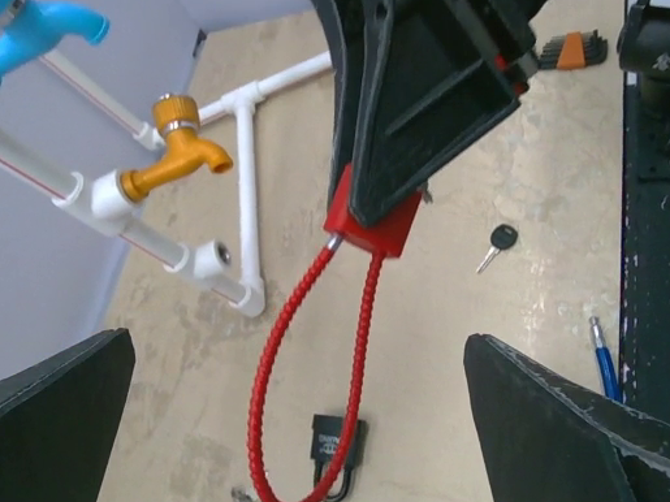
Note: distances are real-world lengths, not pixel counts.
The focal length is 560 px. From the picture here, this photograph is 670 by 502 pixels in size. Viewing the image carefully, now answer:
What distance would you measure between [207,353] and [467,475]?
1.204 feet

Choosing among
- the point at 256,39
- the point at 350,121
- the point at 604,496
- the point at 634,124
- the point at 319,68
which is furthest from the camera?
the point at 256,39

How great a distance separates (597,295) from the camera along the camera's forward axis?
56.5 cm

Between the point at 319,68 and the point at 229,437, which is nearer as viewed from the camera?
the point at 229,437

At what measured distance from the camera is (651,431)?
0.279ft

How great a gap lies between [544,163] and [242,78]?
0.542m

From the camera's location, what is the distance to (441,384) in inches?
23.34

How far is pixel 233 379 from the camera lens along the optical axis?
705mm

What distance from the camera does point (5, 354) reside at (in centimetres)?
75.4

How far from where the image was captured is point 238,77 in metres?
0.967

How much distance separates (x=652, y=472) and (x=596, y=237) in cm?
57.6

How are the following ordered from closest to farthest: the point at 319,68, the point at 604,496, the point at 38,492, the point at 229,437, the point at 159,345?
the point at 604,496 < the point at 38,492 < the point at 229,437 < the point at 159,345 < the point at 319,68

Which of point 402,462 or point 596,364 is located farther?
point 402,462

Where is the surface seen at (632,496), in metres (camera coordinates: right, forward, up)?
(0.038, 0.070, -0.031)

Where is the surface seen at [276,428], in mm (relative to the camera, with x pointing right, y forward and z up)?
(-69, 652, -208)

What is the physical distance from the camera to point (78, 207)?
46.5 cm

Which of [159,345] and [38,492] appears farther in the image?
[159,345]

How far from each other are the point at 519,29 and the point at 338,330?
1.604ft

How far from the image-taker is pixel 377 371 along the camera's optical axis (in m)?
0.629

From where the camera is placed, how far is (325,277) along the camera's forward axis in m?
0.712

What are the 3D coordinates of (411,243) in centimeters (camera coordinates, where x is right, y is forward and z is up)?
(9.2, 67.9, 0.9)

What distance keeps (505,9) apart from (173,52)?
92.6 cm

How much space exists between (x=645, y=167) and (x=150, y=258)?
68.2 centimetres
